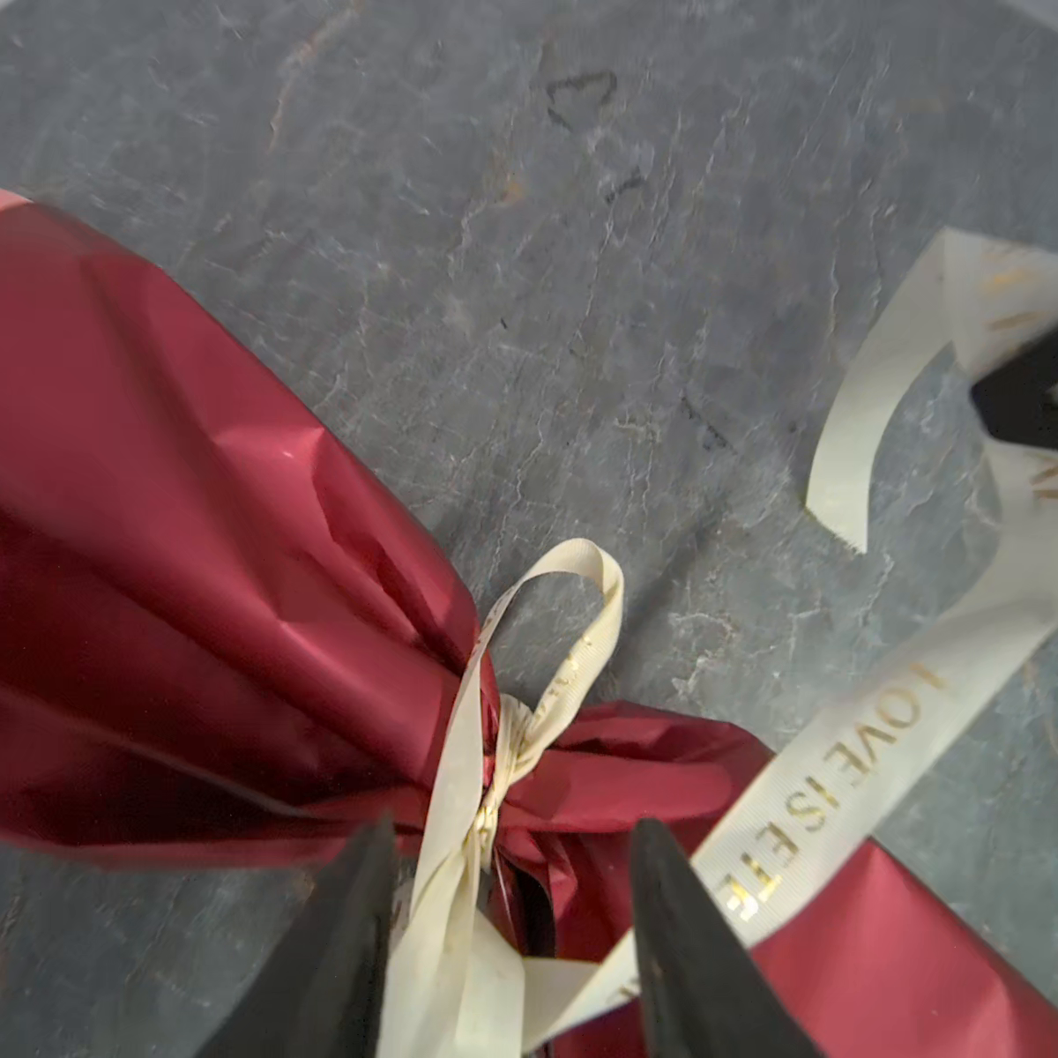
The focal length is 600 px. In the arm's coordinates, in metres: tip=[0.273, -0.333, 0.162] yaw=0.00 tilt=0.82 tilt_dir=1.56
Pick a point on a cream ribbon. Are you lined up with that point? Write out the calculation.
Cream ribbon: pixel (483, 1001)
Going straight down, the gripper lands at: (488, 810)
Offset right in the picture ≈ -0.001 m
Offset up in the picture ≈ -0.042 m
Picture right, in the arm's axes = (cos(yaw), sin(yaw)) = (cos(0.00), sin(0.00)) = (1.000, 0.000)
Picture up, in the arm's axes = (-sin(yaw), cos(yaw)) = (0.000, 1.000)
Move = offset right × picture right + offset up × picture up = -0.001 × (1.000, 0.000) + (-0.042) × (0.000, 1.000) = (-0.001, -0.042) m
Goal = tip + move = (0.273, -0.333) + (-0.001, -0.042) = (0.272, -0.375) m
Distance to move = √((-0.001)² + (-0.042)²) = 0.042 m
Lined up (within 0.02 m)? 0.042 ≥ 0.02, so no
